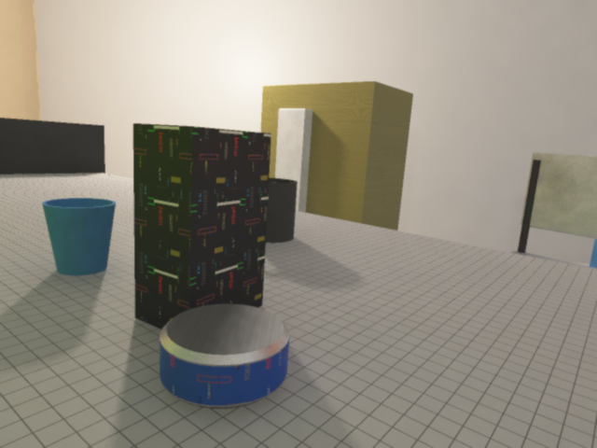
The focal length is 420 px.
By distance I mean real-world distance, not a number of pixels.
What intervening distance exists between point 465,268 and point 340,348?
0.33m

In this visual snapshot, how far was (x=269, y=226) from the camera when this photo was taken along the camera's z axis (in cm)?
65.2

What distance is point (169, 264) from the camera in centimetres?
32.6

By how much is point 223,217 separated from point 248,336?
0.11 m

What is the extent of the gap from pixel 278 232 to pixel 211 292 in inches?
12.78

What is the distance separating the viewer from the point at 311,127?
6.303 ft

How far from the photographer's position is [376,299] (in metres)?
0.44

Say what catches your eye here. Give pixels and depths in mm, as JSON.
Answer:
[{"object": "can", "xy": [223, 356], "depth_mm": 240}, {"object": "cup", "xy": [79, 233], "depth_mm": 440}, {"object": "box", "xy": [198, 218], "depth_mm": 313}]

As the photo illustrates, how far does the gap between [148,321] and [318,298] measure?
0.560 feet

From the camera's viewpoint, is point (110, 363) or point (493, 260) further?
point (493, 260)

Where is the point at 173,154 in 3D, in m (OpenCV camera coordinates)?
(-0.093, -0.052, 0.308)

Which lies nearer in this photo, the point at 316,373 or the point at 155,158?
the point at 316,373

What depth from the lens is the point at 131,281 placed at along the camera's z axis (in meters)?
0.45

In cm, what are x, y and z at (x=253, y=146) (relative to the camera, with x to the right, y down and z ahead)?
(-3.9, -6.7, 35.5)

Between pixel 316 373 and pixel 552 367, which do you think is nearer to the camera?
pixel 316 373

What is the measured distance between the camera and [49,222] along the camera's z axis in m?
0.44

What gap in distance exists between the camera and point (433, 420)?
0.25 metres

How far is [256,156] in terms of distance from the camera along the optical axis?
0.36 m
